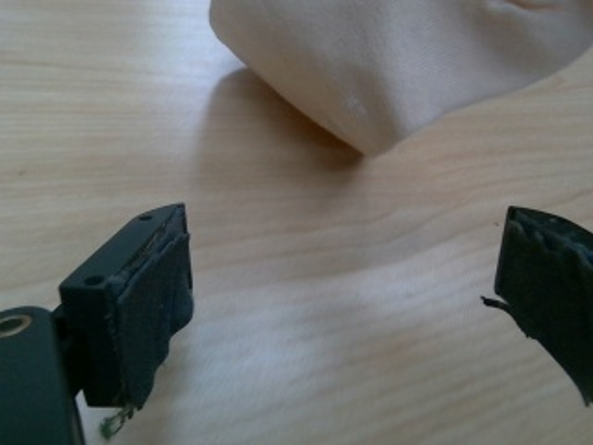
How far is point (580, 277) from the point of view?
72 millimetres

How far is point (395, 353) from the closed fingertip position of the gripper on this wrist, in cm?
4.1

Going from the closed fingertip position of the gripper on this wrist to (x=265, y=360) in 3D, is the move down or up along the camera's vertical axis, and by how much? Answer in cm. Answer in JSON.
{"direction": "down", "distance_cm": 3.2}

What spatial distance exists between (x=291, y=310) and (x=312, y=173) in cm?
6.0

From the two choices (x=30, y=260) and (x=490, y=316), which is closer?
(x=30, y=260)

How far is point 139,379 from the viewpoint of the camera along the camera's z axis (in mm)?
69

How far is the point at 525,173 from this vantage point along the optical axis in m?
0.201

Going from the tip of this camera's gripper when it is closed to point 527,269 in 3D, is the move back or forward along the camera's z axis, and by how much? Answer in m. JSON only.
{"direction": "back", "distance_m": 0.026}

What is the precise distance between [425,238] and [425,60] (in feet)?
0.216

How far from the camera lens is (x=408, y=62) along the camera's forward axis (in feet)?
0.436

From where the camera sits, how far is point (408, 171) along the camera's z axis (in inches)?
7.04

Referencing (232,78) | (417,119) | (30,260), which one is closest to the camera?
(30,260)

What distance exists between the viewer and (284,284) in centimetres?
13.1

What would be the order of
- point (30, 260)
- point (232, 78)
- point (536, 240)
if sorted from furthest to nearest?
point (232, 78)
point (30, 260)
point (536, 240)

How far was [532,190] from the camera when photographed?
7.65 inches

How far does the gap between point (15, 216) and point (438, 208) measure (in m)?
0.153

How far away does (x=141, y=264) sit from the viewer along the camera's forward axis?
0.237ft

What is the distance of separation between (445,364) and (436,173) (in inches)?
3.50

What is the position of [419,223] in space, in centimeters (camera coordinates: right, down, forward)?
(5.0, 0.0, 16.2)

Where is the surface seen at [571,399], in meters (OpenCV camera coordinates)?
(0.093, 0.060, 0.132)

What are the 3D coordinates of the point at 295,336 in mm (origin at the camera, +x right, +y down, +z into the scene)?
(0, 34, 122)

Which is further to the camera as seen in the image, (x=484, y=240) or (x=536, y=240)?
(x=484, y=240)

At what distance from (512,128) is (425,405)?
0.171m

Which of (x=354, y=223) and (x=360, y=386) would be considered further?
(x=354, y=223)

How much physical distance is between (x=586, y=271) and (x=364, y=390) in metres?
0.069

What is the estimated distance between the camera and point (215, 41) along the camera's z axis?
19.9cm

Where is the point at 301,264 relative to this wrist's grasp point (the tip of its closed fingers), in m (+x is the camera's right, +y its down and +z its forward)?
(-0.010, 0.007, 0.023)
